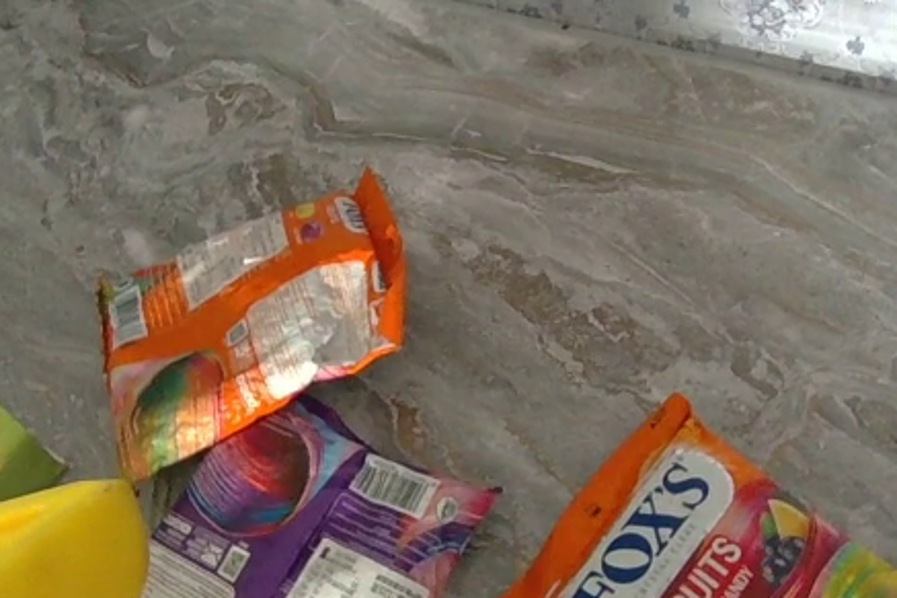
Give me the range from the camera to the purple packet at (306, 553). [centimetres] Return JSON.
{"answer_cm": 31.5}

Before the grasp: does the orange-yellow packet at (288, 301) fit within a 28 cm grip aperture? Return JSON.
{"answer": true}

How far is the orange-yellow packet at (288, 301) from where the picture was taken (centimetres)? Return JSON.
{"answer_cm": 37.3}

